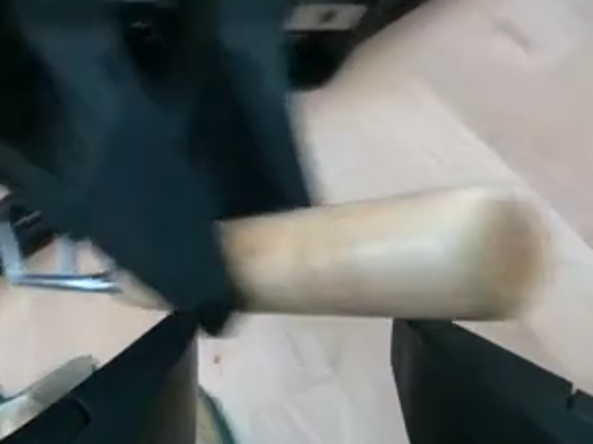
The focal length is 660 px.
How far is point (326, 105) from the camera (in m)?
0.477
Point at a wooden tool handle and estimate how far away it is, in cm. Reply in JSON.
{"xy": [430, 256], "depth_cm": 7.0}
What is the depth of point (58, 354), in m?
0.453
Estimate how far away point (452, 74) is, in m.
0.433
